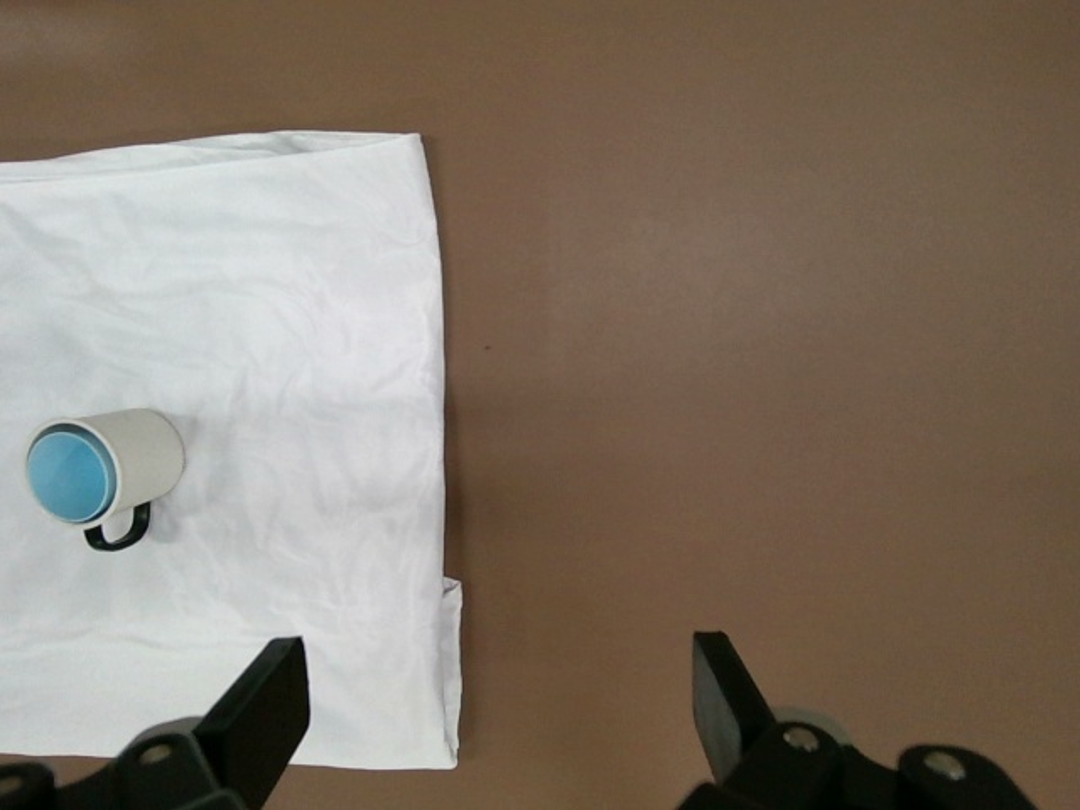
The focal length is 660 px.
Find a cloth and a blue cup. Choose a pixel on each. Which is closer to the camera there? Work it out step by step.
Cloth: at (242, 286), depth ≈ 59.6 cm
Blue cup: at (70, 463), depth ≈ 52.7 cm
Depths: 52.7 < 59.6
Closer to the camera: blue cup
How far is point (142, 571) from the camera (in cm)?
63.5
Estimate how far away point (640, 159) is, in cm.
56.9
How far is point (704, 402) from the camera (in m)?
0.59
